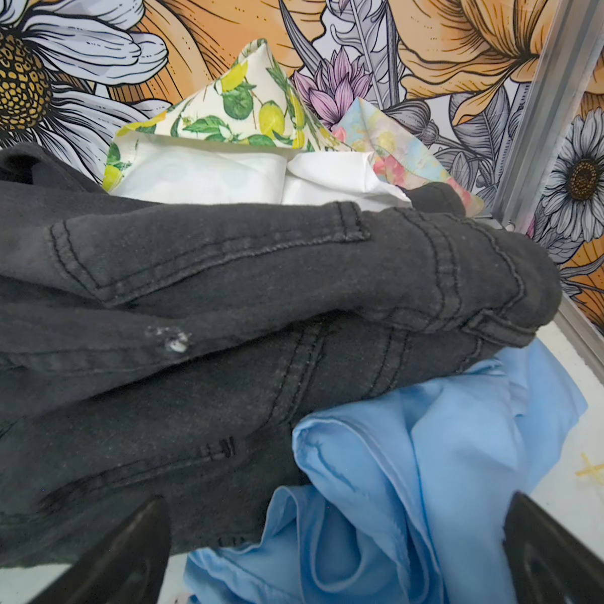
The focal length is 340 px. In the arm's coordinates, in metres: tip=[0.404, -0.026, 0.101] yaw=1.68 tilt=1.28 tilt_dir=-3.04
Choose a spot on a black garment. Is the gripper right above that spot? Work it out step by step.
Black garment: at (102, 345)
Spot straight below the gripper: (333, 568)
Error right in the picture ≈ -0.074 m
Error up in the picture ≈ 0.041 m
Picture right, in the arm's axes = (cos(yaw), sin(yaw)) = (cos(1.68), sin(1.68)) = (-0.109, 0.994)
Picture up, in the arm's axes = (-sin(yaw), cos(yaw)) = (-0.994, -0.109)
Move = error right * picture right + error up * picture up = -0.074 * (-0.109, 0.994) + 0.041 * (-0.994, -0.109) = (-0.033, -0.078) m
Target = tip + move = (0.404, -0.026) + (-0.033, -0.078) = (0.371, -0.104) m
Length of the move = sqrt((-0.033)^2 + (-0.078)^2) = 0.085 m
Lined up (within 0.02 m)? 0.085 >= 0.02, so no
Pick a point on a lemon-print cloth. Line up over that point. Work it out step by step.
Lemon-print cloth: at (247, 109)
Spot straight below the gripper: (333, 568)
Error right in the picture ≈ -0.056 m
Error up in the picture ≈ 0.218 m
Picture right, in the arm's axes = (cos(yaw), sin(yaw)) = (cos(1.68), sin(1.68)) = (-0.109, 0.994)
Picture up, in the arm's axes = (-sin(yaw), cos(yaw)) = (-0.994, -0.109)
Move = error right * picture right + error up * picture up = -0.056 * (-0.109, 0.994) + 0.218 * (-0.994, -0.109) = (-0.211, -0.079) m
Target = tip + move = (0.404, -0.026) + (-0.211, -0.079) = (0.193, -0.105) m
Length of the move = sqrt((-0.211)^2 + (-0.079)^2) = 0.225 m
Lined up before the move (within 0.02 m)? 0.225 >= 0.02, so no
